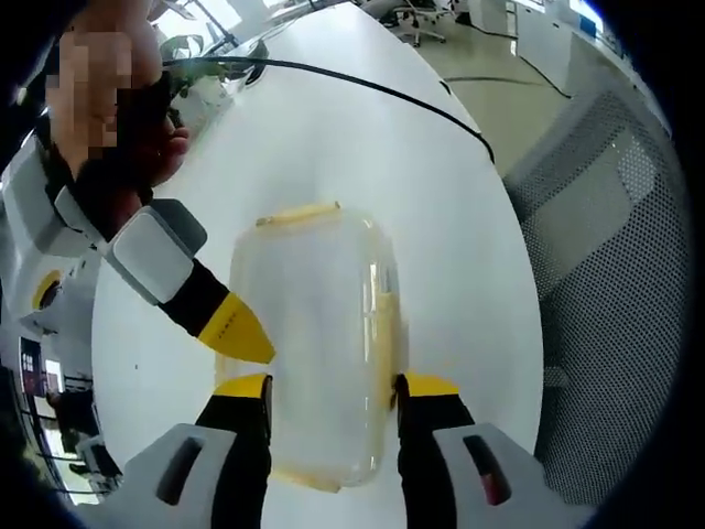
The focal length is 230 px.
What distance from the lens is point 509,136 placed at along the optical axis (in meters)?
0.991

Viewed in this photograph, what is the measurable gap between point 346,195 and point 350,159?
51 mm

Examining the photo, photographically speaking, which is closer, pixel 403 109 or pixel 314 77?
pixel 403 109

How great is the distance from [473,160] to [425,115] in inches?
3.58

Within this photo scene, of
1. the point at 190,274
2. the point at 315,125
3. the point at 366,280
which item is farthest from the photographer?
the point at 315,125

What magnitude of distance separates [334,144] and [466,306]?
0.231 m

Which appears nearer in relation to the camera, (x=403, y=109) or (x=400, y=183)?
(x=400, y=183)

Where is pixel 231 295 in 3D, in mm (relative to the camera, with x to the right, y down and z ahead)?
(-49, 12, 92)

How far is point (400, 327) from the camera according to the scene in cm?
17.7

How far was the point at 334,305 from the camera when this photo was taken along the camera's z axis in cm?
20.0

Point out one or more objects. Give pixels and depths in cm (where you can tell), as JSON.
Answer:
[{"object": "clear rectangular plastic food container", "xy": [320, 342]}, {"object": "plain white table", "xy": [375, 143], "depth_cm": 24.0}]

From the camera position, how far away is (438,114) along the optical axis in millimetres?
228

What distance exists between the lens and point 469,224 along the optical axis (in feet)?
0.600

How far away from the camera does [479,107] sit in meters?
1.106

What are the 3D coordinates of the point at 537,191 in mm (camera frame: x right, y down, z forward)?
(178, -71, 153)

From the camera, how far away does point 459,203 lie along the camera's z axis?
19.1cm

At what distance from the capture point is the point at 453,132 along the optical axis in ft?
0.702

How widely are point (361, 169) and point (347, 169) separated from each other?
0.016 meters
